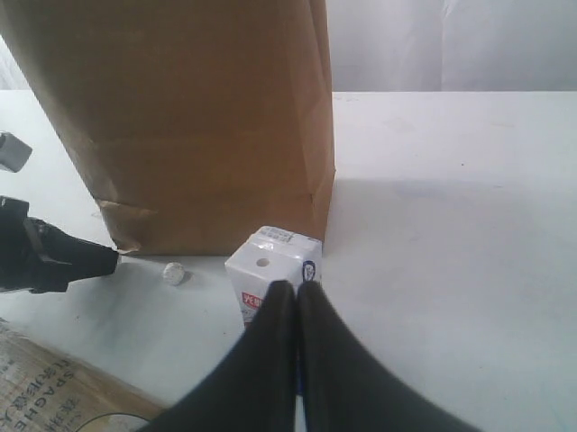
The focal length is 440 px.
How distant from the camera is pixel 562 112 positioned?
22.78 inches

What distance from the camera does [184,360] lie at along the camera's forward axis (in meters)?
0.34

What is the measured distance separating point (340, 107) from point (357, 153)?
5.97 inches

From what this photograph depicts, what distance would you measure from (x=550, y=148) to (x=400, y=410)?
53.8 cm

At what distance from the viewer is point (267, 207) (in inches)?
14.96

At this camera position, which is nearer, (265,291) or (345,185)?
(265,291)

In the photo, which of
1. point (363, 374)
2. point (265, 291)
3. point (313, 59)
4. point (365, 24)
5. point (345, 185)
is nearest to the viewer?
point (363, 374)

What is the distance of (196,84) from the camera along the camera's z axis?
1.012 ft

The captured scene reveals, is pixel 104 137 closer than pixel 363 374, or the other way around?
pixel 363 374

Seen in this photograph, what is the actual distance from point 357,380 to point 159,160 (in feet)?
1.03

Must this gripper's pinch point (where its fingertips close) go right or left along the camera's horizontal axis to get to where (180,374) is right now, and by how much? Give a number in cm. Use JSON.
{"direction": "left", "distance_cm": 7.7}

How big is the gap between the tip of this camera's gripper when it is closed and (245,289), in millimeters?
151

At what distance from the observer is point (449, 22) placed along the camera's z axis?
0.70 meters

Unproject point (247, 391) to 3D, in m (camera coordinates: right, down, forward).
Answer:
(-0.006, 0.029, 0.067)

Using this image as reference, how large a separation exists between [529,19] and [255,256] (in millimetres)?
620

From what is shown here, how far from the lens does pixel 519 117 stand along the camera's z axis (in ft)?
1.91

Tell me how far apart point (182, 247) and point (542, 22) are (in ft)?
2.00

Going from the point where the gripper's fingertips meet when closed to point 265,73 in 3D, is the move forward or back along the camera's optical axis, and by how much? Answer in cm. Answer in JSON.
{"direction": "forward", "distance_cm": 17.7}

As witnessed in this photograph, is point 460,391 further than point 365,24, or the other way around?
point 365,24

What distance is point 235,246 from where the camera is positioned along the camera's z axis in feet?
1.37

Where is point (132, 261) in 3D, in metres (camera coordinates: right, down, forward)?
(-0.152, 0.064, 0.441)

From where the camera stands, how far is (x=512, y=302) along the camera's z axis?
0.34 m

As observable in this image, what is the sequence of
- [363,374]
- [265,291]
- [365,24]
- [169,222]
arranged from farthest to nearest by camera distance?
[365,24] > [169,222] > [265,291] > [363,374]

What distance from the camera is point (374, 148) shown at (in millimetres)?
567

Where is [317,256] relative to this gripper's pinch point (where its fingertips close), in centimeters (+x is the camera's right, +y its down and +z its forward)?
(2.0, 0.6, 15.6)

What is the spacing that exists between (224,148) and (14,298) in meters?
0.26

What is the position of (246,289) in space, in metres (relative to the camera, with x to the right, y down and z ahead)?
(-0.024, 0.056, 0.266)
